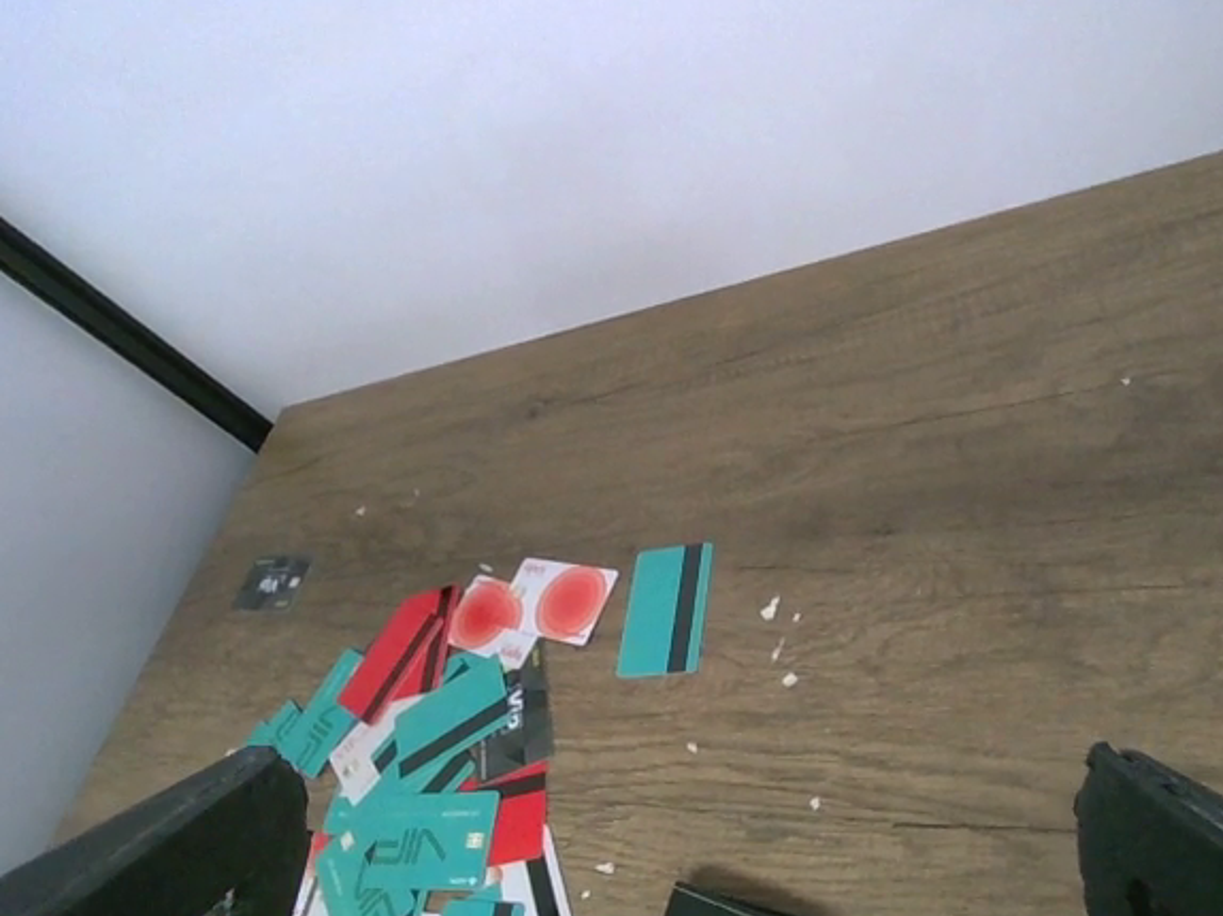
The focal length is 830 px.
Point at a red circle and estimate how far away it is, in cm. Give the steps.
Pixel: (569, 601)
Edges: (549, 636), (591, 569)
Span in the image = sqrt((591 - 549)^2 + (636 - 569)^2) = 79 px
Actual span ≈ 5.1 cm
Distance = focal length * actual span / span in the image = 830 * 5.1 / 79 = 53.6 cm
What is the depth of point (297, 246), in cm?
70.6
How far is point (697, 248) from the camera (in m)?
0.633
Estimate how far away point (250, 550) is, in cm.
77.2
